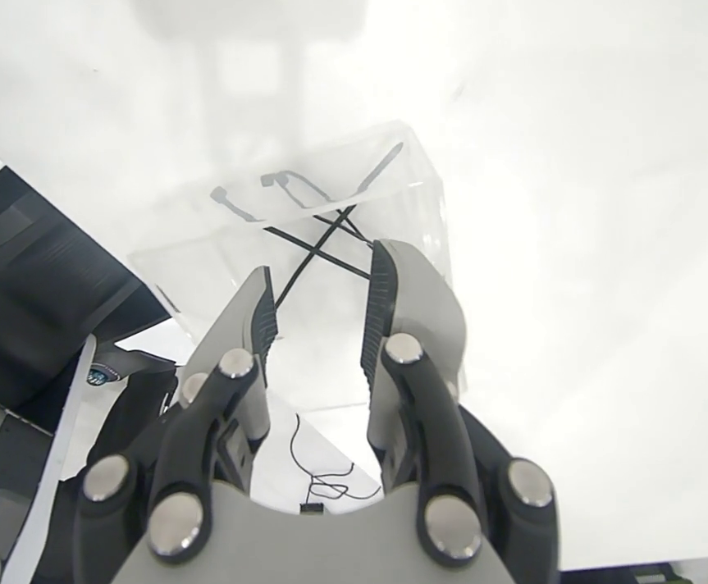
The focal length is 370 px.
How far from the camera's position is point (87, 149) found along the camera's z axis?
121 mm

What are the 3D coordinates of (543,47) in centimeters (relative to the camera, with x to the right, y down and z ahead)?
(5.5, -7.3, 10.9)

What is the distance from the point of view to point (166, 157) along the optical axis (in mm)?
124

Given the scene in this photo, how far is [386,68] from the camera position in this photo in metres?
0.110

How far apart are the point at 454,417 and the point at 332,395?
0.507 feet

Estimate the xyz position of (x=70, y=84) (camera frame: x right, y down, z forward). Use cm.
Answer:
(-9.3, -6.8, 10.7)

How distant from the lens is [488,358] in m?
0.204

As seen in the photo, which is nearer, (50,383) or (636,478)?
(636,478)

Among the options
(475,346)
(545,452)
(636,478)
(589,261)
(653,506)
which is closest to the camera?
(589,261)

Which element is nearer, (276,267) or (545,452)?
(276,267)

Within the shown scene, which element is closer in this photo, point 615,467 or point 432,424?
point 432,424

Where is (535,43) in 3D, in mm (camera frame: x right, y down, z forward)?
(53, -74, 108)

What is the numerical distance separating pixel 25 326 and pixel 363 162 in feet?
1.857

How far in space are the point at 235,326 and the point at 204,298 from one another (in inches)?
3.19

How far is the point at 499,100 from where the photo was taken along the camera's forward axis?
0.388 ft

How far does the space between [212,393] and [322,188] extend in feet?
0.281

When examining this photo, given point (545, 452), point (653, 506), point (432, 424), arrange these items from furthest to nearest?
point (653, 506)
point (545, 452)
point (432, 424)

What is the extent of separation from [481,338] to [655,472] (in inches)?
7.72

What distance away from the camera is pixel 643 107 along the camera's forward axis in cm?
12.2

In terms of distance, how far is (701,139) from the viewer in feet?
0.425

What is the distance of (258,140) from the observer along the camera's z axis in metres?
0.122

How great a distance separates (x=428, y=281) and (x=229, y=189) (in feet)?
0.272

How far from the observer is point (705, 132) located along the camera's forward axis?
5.04 inches
